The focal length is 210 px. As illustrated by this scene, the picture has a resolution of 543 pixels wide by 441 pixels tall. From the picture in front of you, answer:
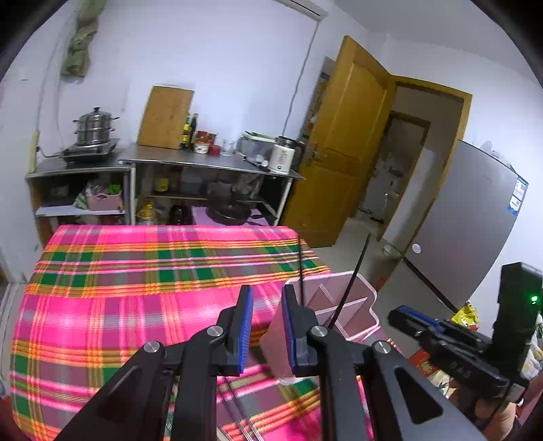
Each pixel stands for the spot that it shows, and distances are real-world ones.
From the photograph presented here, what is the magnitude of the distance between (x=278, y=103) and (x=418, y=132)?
2459 millimetres

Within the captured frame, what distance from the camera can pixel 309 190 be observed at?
1.649 metres

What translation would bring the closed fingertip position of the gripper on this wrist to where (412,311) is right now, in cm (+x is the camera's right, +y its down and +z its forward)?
(14.9, 4.2, 3.7)

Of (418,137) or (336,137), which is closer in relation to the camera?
(336,137)

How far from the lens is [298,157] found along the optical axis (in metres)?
1.348

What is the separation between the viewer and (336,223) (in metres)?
2.100

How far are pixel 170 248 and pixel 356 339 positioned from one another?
43.1 cm

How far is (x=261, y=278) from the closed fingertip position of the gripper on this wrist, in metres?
0.341

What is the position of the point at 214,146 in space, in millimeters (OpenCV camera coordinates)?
(-401, -669, 1389)

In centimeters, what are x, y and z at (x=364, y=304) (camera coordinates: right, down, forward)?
(15.8, 11.1, 30.8)

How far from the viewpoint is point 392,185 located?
139.90 inches

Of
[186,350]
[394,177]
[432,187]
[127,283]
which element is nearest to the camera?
[186,350]

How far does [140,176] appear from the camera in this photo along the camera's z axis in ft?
3.838

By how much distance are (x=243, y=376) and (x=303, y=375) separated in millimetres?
253

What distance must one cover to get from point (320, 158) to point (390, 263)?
1757 mm

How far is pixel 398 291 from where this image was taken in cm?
104.5

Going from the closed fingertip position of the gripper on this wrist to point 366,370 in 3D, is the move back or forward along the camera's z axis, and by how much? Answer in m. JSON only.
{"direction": "back", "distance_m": 0.069}

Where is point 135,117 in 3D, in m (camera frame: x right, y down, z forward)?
(-0.935, -0.842, 1.063)

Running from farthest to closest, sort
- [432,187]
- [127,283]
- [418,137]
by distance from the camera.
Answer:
[418,137] → [432,187] → [127,283]

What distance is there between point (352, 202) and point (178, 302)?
6.645ft

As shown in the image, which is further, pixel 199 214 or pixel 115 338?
pixel 199 214

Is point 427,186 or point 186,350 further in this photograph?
point 427,186

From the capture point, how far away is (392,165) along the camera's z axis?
130.23 inches

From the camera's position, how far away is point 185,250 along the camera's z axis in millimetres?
467

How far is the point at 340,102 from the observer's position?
4.197 feet

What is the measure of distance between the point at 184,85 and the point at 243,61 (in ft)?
1.561

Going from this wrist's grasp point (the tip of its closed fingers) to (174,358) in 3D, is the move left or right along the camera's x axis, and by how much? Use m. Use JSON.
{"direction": "left", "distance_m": 0.036}
